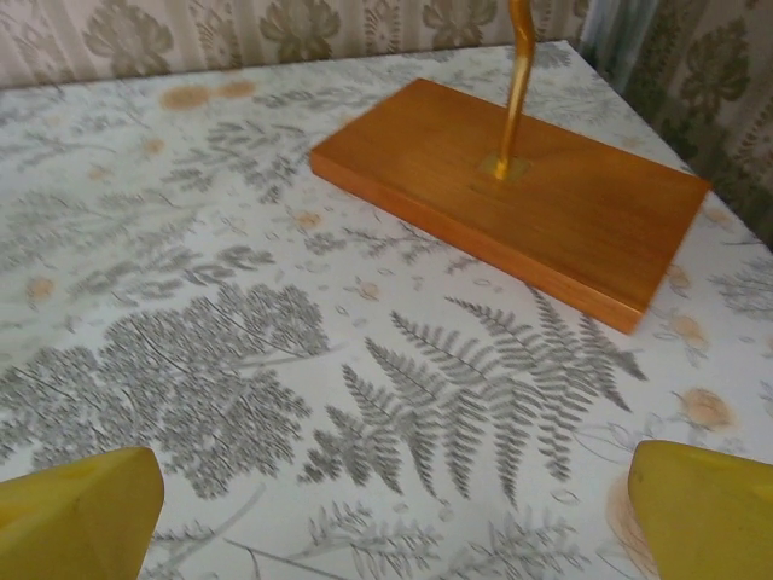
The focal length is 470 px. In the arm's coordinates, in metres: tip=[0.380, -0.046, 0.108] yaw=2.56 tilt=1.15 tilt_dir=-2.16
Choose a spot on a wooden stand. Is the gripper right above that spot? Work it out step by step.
Wooden stand: at (519, 195)
Spot straight below the gripper: (393, 567)
Offset right in the picture ≈ 0.075 m
Offset up in the picture ≈ 0.181 m
Picture right, in the arm's axes = (cos(yaw), sin(yaw)) = (cos(2.56), sin(2.56)) = (-0.836, 0.549)
Picture up, in the arm's axes = (-sin(yaw), cos(yaw)) = (-0.549, -0.836)
Move = offset right × picture right + offset up × picture up = 0.075 × (-0.836, 0.549) + 0.181 × (-0.549, -0.836) = (-0.162, -0.110) m
Target = tip + move = (0.380, -0.046) + (-0.162, -0.110) = (0.218, -0.156) m
Length of the move = √((-0.162)² + (-0.110)²) = 0.196 m
Lined up (within 0.02 m)? 0.196 ≥ 0.02, so no
